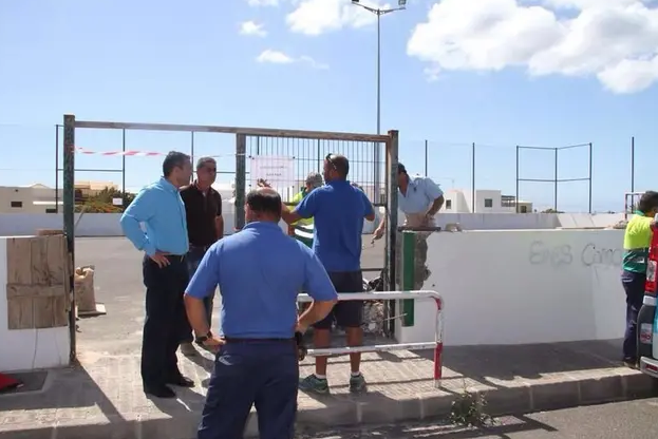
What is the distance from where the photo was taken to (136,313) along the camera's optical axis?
8068 millimetres

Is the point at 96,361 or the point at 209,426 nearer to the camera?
the point at 209,426

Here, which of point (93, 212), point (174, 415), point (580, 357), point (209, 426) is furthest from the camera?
point (93, 212)

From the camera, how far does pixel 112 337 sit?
21.9 ft

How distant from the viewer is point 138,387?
5.03 meters

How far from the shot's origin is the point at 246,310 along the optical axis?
295cm

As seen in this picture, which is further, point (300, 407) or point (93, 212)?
point (93, 212)

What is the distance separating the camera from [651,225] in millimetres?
5833

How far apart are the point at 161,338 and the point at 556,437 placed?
10.2 ft

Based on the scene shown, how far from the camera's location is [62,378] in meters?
5.23

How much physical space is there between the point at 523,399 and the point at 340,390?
1590mm

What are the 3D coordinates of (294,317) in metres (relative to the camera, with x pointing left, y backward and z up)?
(0.17, -3.06, -0.49)

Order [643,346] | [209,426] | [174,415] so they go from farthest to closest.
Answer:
[643,346]
[174,415]
[209,426]

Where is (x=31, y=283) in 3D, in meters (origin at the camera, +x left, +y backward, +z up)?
(2.58, -5.33, -0.55)

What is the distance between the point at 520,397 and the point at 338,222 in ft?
7.20

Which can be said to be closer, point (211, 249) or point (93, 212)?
point (211, 249)

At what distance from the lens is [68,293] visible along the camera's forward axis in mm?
5489

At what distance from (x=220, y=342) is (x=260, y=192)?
78 cm

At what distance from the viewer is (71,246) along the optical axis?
5.54 m

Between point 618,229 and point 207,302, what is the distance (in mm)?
5002

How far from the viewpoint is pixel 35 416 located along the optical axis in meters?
4.39

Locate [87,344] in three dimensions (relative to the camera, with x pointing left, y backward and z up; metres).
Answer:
(2.48, -6.31, -1.28)

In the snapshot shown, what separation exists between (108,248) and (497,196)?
20962 mm
